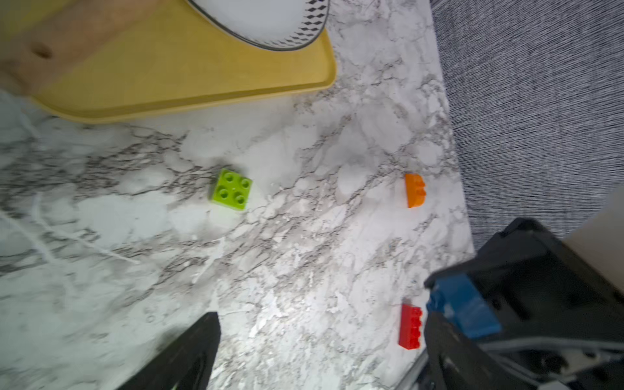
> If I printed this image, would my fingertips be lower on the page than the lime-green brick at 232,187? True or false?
True.
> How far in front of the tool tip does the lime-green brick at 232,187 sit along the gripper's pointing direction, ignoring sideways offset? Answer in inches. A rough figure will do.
About 5 inches.
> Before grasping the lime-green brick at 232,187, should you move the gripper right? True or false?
false
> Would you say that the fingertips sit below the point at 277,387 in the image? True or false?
False.
